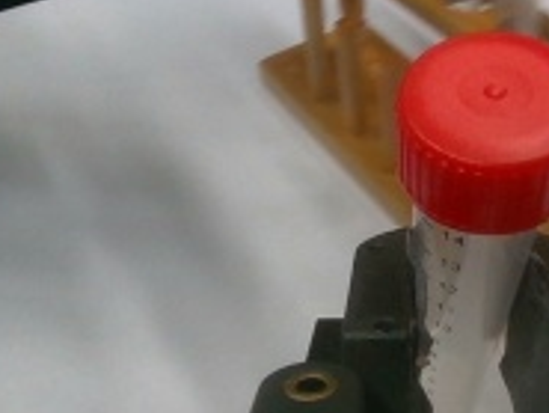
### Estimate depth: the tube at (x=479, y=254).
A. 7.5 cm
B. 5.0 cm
A

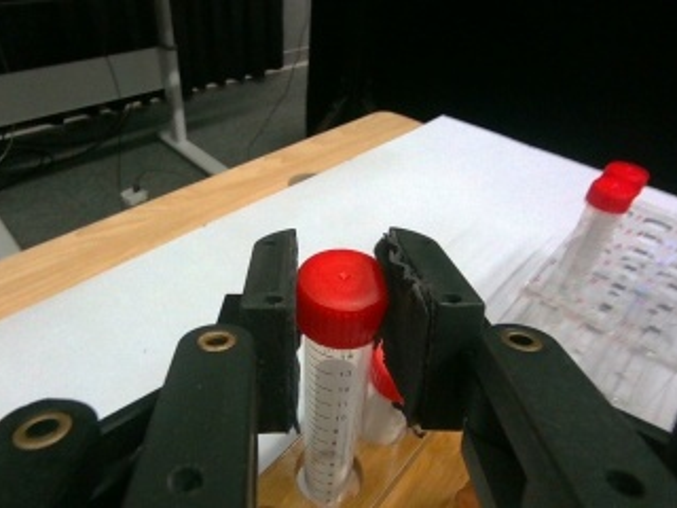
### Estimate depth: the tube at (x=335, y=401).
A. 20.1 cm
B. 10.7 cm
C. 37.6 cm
B

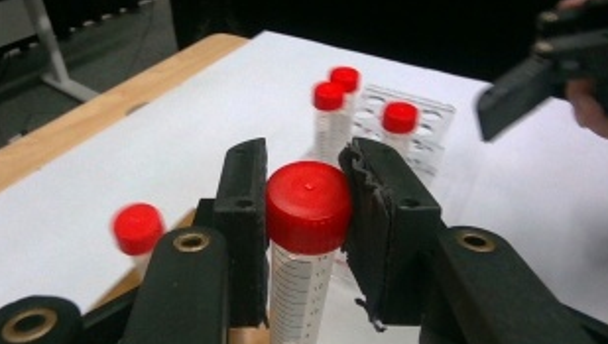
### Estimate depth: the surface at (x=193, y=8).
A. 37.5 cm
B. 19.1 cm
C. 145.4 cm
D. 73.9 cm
C

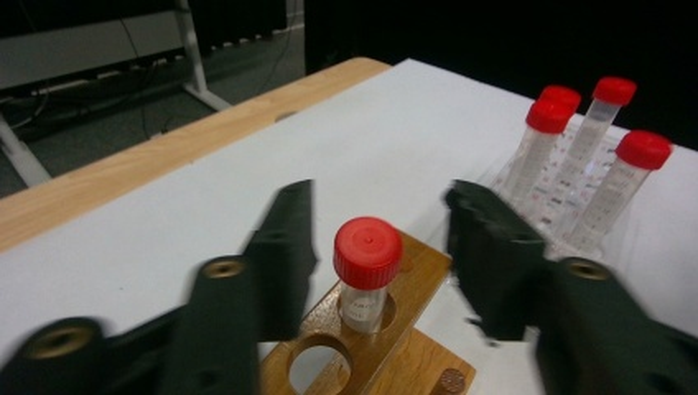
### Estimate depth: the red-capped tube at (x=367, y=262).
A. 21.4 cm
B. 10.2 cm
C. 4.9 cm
B

